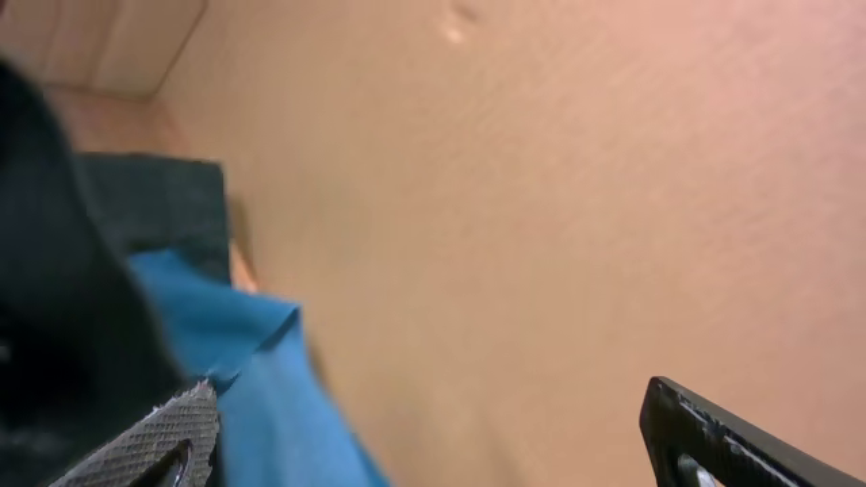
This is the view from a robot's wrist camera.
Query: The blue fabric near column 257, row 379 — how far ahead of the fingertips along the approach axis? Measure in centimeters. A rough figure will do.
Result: Approx. 10 cm
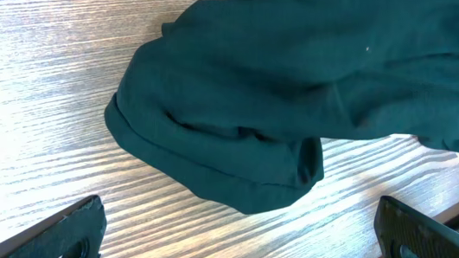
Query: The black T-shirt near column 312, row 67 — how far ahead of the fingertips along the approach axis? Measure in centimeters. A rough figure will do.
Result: Approx. 16 cm
